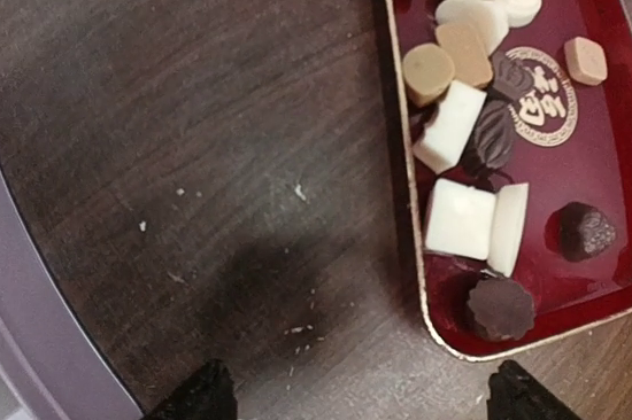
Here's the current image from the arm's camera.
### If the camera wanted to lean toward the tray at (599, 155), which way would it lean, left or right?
Right.

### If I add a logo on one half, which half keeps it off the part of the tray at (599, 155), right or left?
Left.

